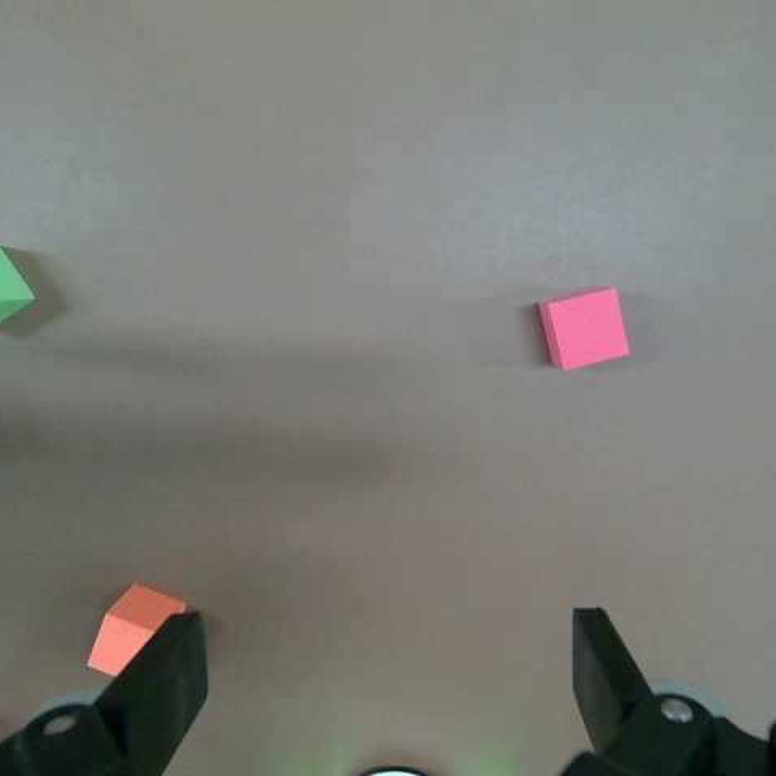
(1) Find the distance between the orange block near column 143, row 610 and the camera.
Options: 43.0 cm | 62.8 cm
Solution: 62.8 cm
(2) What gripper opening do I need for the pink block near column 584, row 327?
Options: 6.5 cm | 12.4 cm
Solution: 6.5 cm
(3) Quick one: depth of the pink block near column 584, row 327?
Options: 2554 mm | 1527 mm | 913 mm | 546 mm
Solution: 546 mm
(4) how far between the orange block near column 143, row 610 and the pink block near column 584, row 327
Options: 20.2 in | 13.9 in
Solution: 20.2 in
